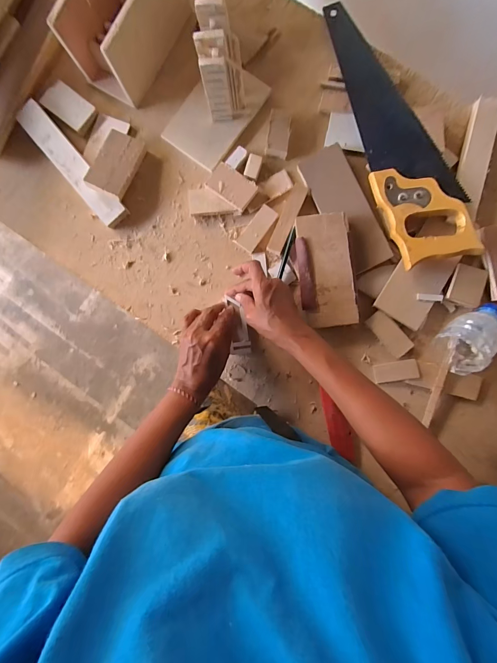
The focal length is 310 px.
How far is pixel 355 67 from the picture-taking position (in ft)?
1.457

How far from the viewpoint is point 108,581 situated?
0.194 meters

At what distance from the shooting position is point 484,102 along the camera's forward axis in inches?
17.04

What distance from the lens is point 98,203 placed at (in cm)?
45.7

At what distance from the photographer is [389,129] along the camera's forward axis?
42.7 cm

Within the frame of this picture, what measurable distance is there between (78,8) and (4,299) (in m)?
1.339

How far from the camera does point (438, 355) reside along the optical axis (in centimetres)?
43.3

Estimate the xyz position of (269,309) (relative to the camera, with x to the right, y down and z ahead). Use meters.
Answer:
(0.026, -0.028, 0.380)

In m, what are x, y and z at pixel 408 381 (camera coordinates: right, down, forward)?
(0.227, 0.072, 0.444)

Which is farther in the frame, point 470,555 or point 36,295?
point 36,295

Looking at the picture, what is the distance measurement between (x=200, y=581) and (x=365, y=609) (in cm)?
9.5

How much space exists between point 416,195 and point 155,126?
1.304 ft

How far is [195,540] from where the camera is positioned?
0.703 ft

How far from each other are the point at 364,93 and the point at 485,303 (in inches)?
13.32

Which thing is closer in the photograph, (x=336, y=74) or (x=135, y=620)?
(x=135, y=620)

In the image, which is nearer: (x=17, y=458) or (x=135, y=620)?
(x=135, y=620)

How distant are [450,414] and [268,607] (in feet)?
1.249

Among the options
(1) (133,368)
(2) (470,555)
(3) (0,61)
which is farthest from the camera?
(1) (133,368)

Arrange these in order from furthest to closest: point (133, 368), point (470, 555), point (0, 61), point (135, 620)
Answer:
point (133, 368) → point (0, 61) → point (470, 555) → point (135, 620)

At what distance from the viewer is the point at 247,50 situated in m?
0.464

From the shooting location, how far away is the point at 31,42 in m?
0.477

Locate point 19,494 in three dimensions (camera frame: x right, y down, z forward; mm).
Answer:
(-1045, 740, 1431)

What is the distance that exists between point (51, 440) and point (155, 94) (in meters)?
1.420
